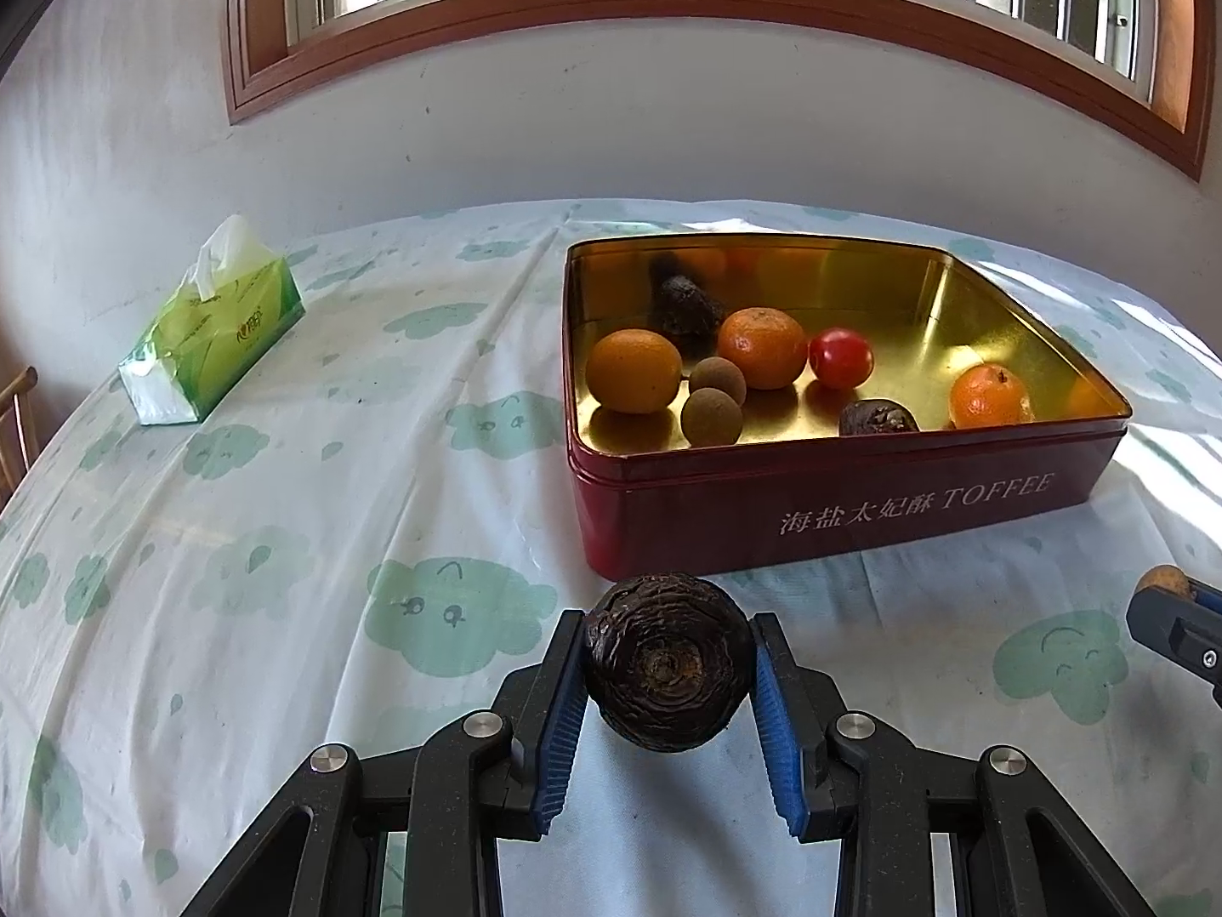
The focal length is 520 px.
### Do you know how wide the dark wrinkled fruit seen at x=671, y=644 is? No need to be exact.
Around 4 cm across.

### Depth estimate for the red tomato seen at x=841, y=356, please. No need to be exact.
22 cm or so.

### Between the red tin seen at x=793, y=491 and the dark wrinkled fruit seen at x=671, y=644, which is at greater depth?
Probably the red tin.

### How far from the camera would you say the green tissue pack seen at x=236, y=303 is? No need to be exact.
Roughly 25 cm from the viewpoint.

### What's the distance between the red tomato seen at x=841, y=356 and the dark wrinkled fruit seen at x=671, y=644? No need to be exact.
approx 17 cm

